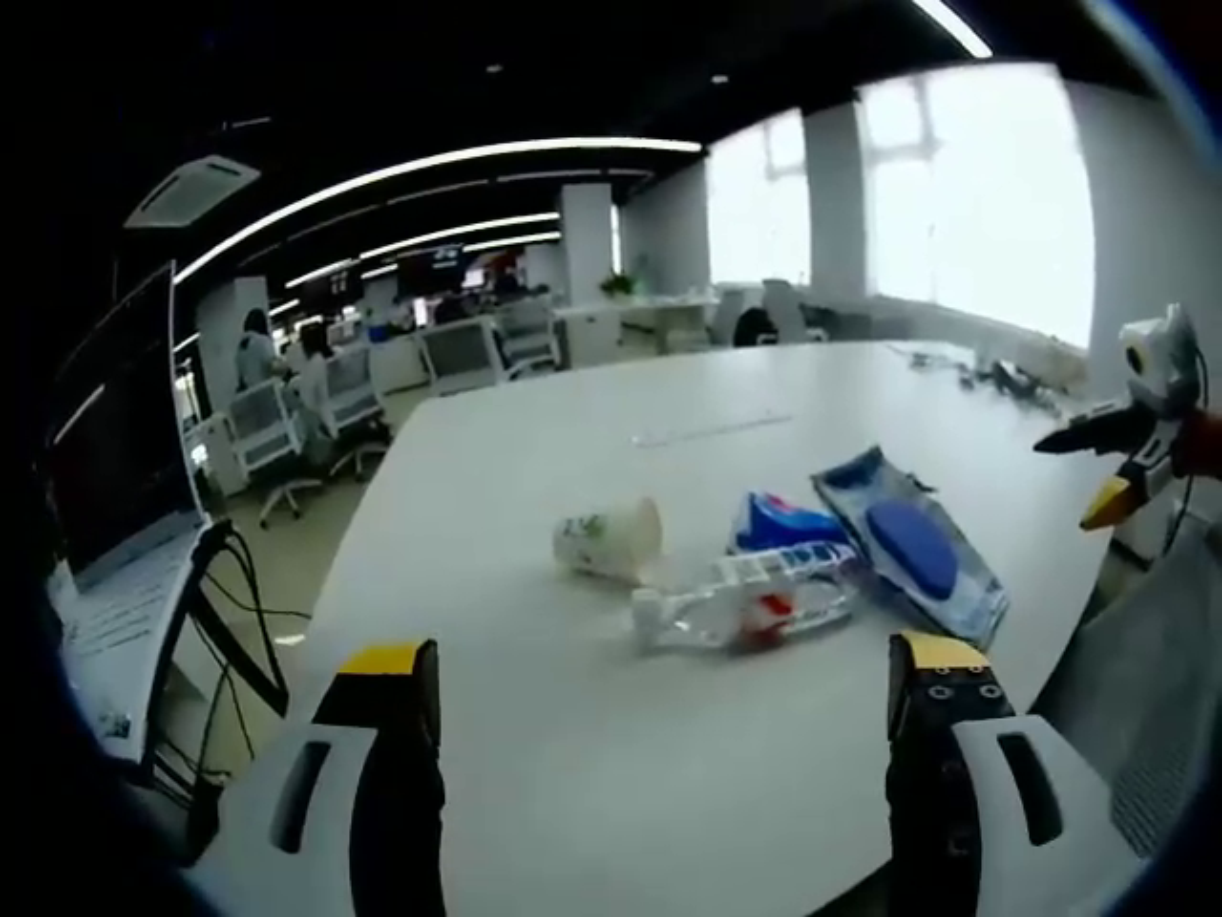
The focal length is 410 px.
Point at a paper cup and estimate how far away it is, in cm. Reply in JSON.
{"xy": [608, 543], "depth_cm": 32.5}
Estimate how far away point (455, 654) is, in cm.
27.7
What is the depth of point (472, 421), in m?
0.793
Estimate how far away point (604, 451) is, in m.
0.605
